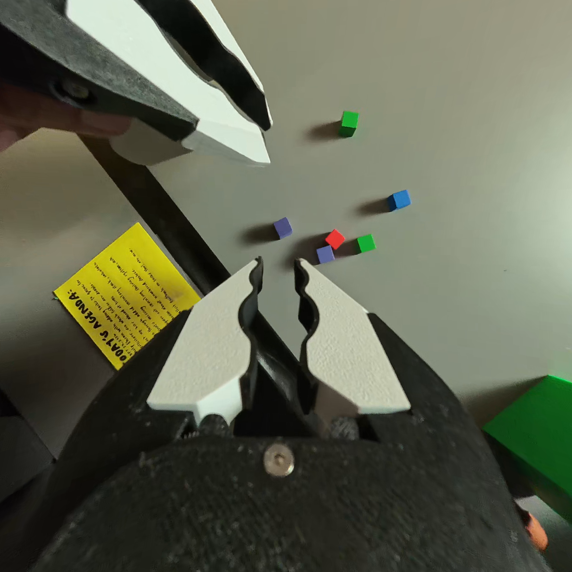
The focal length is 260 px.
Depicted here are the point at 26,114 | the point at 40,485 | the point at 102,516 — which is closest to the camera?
the point at 102,516

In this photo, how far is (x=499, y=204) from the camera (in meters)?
0.18

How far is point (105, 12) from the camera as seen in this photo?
0.07 m

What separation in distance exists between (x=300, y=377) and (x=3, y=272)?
22.4 cm

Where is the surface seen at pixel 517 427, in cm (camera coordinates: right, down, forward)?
(14.8, 9.1, 16.7)

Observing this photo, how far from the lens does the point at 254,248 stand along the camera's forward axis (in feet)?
0.59

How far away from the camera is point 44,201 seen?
0.18 m

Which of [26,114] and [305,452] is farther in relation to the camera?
[26,114]

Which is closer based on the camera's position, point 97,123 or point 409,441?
point 409,441

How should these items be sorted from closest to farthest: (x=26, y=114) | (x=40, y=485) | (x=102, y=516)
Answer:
(x=102, y=516)
(x=26, y=114)
(x=40, y=485)

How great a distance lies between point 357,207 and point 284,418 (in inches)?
6.20

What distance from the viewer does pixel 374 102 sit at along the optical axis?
0.18 metres

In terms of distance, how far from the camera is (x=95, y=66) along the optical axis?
6.5cm

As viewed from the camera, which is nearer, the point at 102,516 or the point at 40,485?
the point at 102,516

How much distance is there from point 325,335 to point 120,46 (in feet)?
0.34

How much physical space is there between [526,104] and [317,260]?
0.18 m

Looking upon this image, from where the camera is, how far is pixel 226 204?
0.18m

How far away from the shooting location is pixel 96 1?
68mm

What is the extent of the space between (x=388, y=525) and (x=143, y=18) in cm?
14.4

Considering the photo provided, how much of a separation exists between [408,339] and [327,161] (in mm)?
137

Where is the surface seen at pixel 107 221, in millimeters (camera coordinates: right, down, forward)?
(-127, -46, 178)

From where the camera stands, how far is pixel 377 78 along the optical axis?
6.98 inches

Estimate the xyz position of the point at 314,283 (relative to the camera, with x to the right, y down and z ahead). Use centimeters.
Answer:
(1.2, -0.1, 11.0)
